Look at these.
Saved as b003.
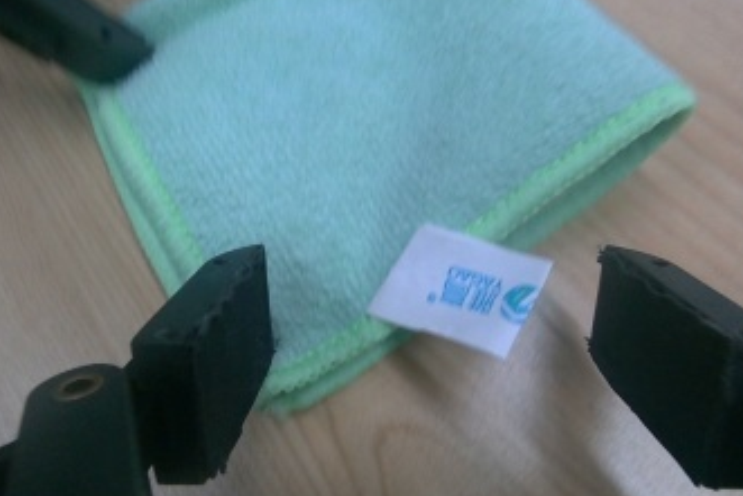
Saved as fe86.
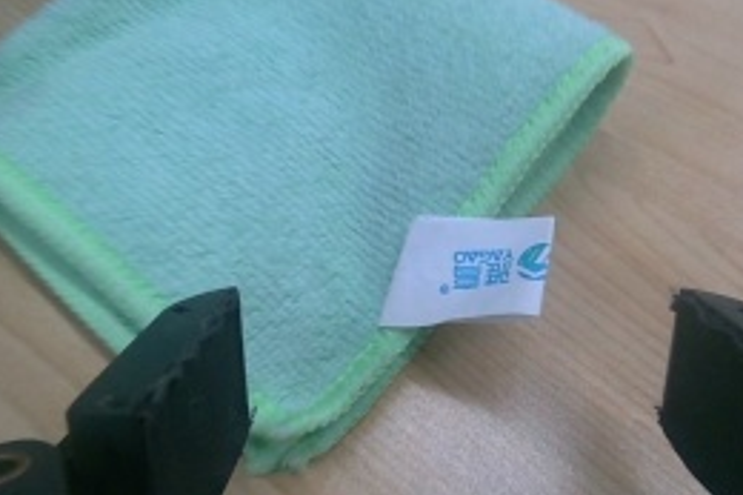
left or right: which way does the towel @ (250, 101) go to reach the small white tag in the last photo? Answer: Right.
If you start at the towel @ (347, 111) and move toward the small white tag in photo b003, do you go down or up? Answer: Down.
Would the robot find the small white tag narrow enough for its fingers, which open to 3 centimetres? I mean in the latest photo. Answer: Yes.
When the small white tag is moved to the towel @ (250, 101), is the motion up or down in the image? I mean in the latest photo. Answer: Up.
